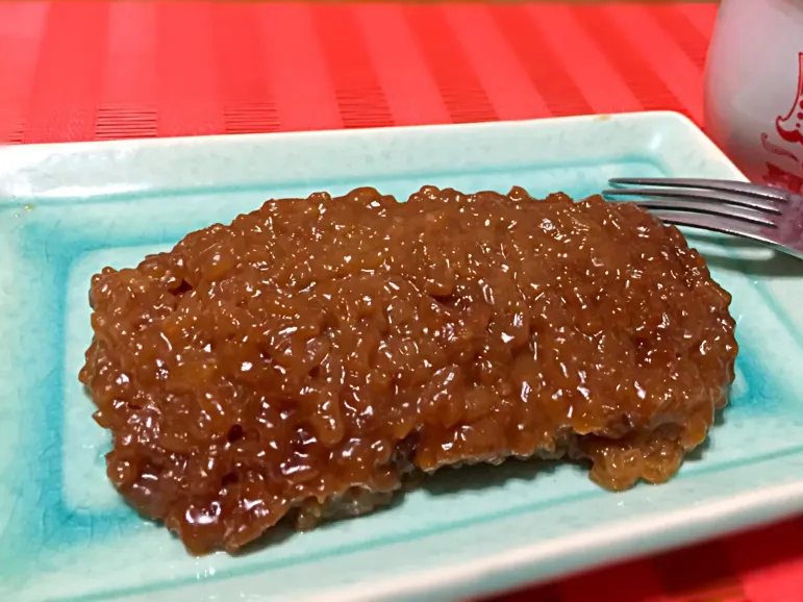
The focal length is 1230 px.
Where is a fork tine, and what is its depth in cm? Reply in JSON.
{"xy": [702, 186], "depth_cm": 28.7}
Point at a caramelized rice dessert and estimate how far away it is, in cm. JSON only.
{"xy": [398, 354], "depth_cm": 22.3}
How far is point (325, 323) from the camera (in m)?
0.23
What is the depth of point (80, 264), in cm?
25.7
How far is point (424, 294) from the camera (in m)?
0.23
